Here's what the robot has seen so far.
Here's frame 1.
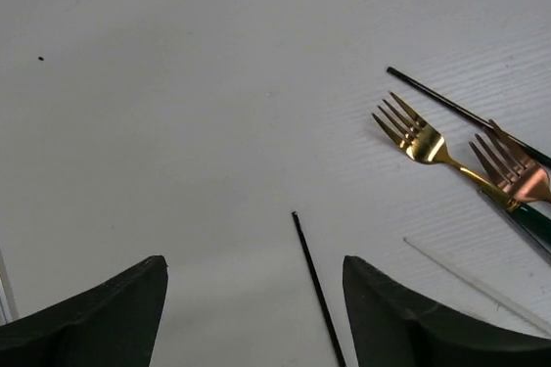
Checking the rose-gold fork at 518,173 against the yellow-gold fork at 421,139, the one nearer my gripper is the yellow-gold fork.
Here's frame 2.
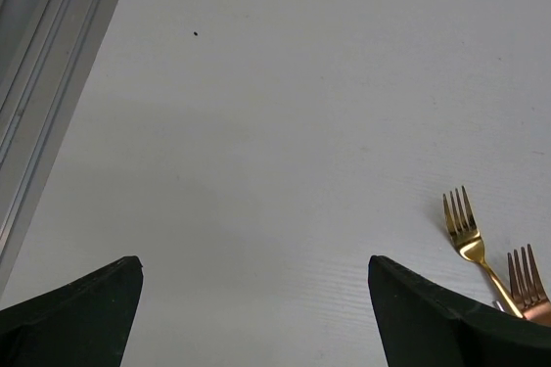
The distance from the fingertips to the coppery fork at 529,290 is 23.9 centimeters.
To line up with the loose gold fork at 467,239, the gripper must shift right.
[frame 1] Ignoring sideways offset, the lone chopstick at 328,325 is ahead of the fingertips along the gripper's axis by 3.1 centimeters.
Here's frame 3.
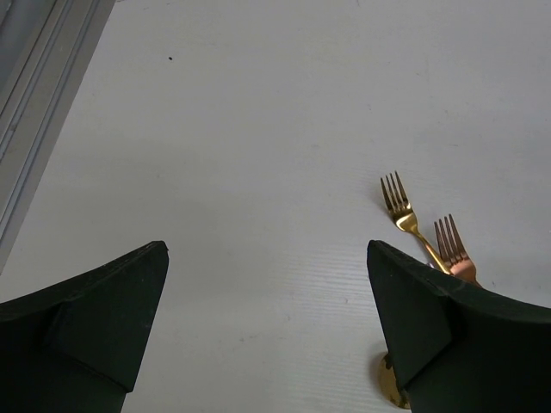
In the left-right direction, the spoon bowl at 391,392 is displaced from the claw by 9.2 centimeters right.
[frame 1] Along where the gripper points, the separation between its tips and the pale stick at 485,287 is 4.2 centimeters.
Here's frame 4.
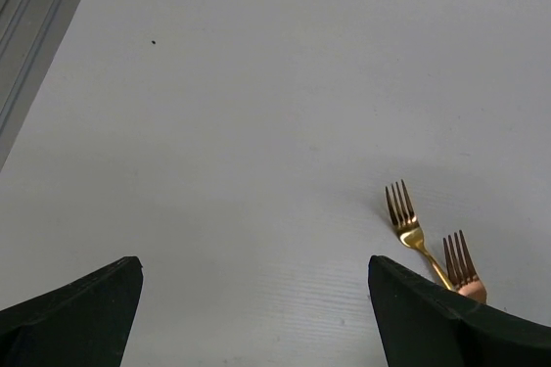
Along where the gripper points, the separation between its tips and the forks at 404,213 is 12.9 centimeters.
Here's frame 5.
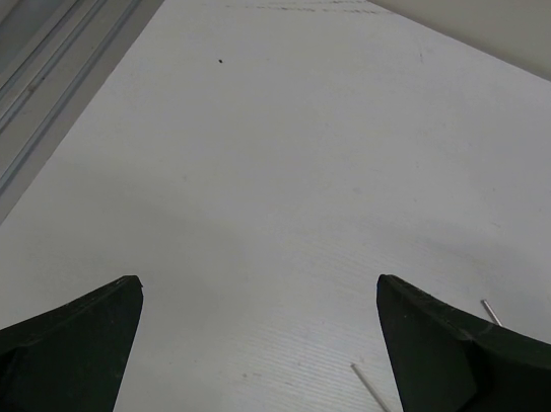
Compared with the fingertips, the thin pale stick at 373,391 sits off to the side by 8.0 centimeters right.
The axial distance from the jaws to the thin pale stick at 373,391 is 1.5 centimeters.
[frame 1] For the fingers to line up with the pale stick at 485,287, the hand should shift 14.9 centimeters right.
